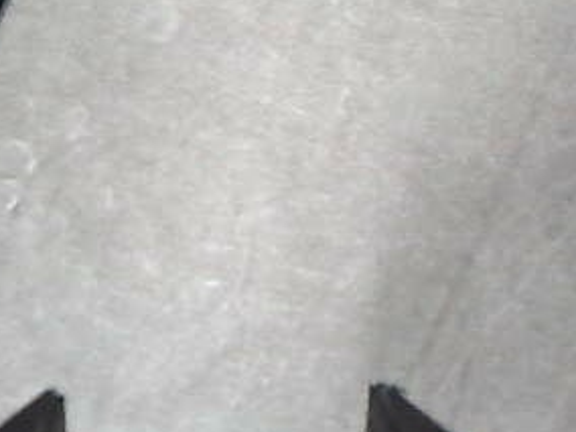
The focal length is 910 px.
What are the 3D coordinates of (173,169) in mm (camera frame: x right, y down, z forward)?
(-34, -14, 272)

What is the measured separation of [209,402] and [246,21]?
117 mm

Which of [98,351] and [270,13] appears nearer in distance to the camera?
[98,351]

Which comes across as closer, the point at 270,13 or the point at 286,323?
the point at 286,323

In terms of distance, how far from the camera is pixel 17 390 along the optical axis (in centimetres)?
25.3

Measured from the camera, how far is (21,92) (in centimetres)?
27.7

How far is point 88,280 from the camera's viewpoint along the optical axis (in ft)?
0.860

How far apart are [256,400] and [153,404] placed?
0.029 m

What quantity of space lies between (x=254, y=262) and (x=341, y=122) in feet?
0.166

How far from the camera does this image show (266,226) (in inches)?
10.56

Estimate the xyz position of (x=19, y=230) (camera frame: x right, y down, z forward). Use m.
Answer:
(-0.079, 0.004, 0.265)

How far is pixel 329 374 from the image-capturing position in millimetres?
257

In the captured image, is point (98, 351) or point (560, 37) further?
point (560, 37)

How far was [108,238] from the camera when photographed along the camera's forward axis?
266 millimetres

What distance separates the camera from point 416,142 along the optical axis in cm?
27.6

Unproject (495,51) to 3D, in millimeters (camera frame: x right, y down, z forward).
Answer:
(63, -50, 285)

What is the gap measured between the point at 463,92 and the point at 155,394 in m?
0.128

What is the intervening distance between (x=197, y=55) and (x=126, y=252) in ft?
0.216

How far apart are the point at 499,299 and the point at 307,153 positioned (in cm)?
6.9

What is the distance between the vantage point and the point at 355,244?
26.7cm

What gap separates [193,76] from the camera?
280mm
